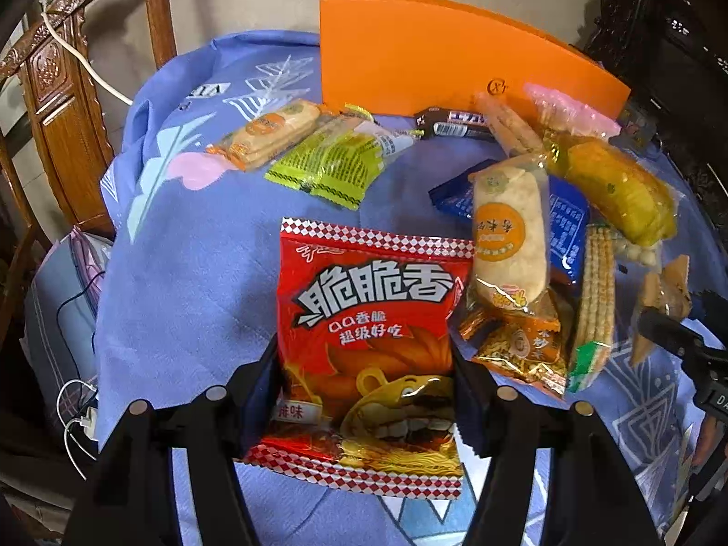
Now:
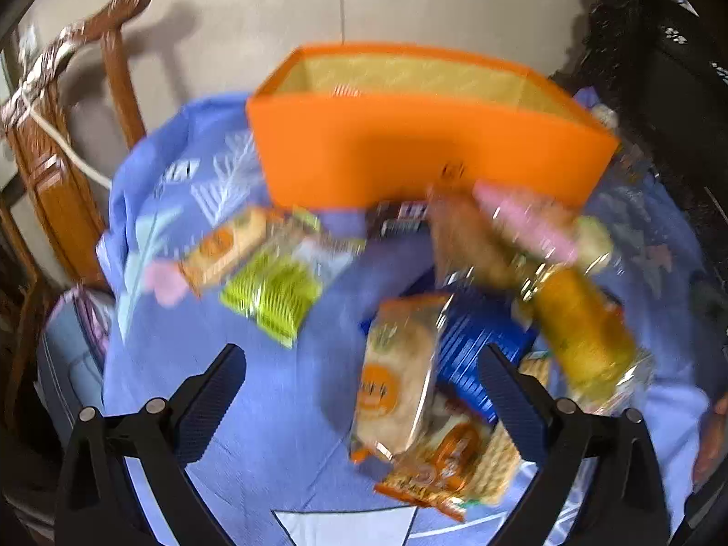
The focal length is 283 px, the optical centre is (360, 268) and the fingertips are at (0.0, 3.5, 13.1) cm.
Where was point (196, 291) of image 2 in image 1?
[235, 172]
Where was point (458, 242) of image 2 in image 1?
[516, 130]
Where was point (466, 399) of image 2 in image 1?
[557, 266]
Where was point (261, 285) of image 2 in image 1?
[320, 155]
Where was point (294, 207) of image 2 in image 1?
[345, 105]
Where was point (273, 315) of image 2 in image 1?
[335, 181]
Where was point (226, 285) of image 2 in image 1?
[272, 165]
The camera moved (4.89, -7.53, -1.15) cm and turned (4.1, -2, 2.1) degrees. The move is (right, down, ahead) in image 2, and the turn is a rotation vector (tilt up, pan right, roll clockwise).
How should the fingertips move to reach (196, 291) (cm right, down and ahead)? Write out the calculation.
Same point in image 1: (235, 172)
Lens distortion: too large to triangulate
Estimated depth ≈ 19.8 cm
Right of the camera ≈ -13.2 cm
Down from the camera ≈ 1.9 cm
Offset = (right, down, depth) - fingertips = (-13.2, 1.9, 19.8) - (0.0, 3.5, 13.1) = (-13.2, -1.6, 6.7) cm
Between the fingers? no
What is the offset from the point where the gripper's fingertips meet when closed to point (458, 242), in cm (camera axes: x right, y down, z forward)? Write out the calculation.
Same point in image 1: (516, 130)
Lens distortion: too large to triangulate
Estimated depth ≈ 17.3 cm
Right of the camera ≈ 6.2 cm
Down from the camera ≈ -1.6 cm
Offset = (right, down, depth) - fingertips = (6.2, -1.6, 17.3) - (0.0, 3.5, 13.1) = (6.2, -5.1, 4.2) cm
Between the fingers? no
